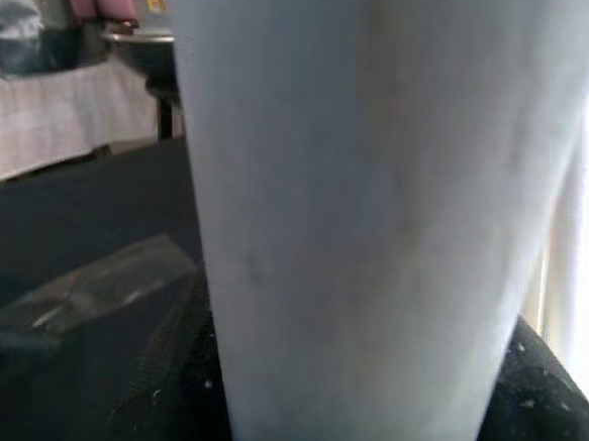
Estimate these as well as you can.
**Question:** does the camera sit more than 0.78 inches from the leg at [372, 213]
**Answer:** yes

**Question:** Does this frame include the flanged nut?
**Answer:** no

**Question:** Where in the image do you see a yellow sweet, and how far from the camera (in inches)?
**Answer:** There isn't a yellow sweet in this view.

